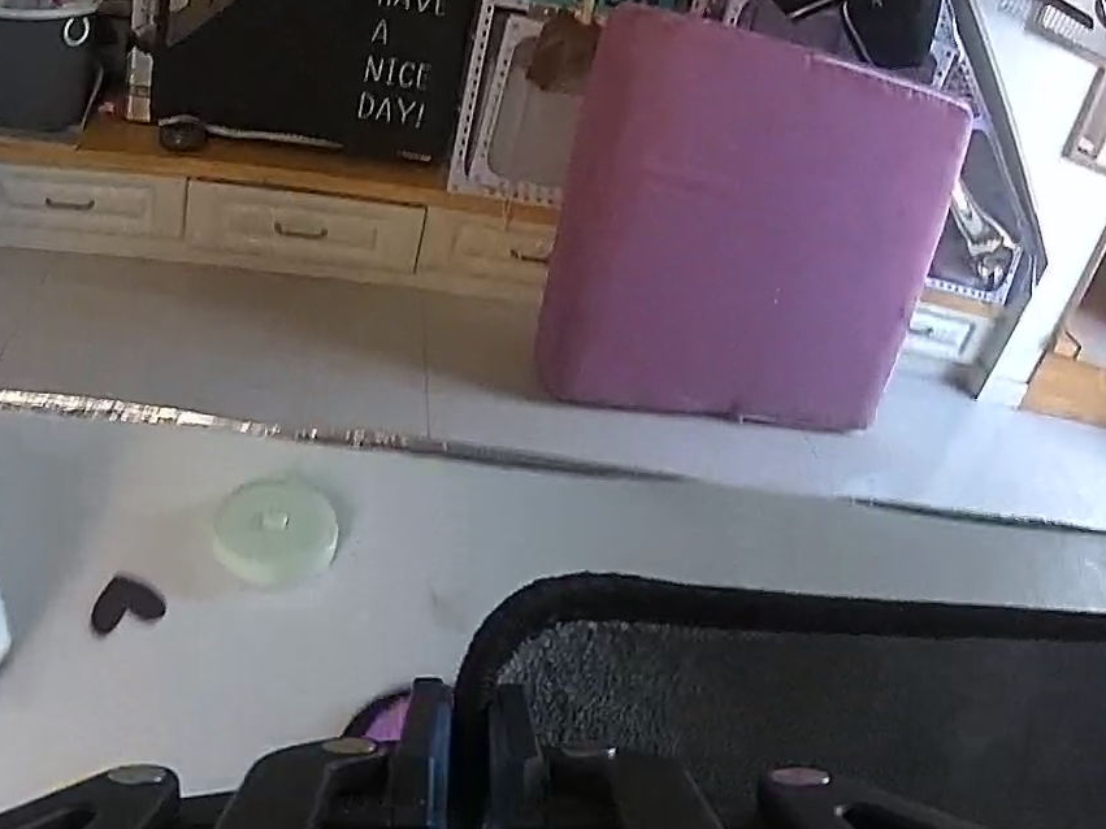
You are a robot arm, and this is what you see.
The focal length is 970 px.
The pale green round lid is at a depth of 37cm.
The true width of the pale green round lid is 5cm.
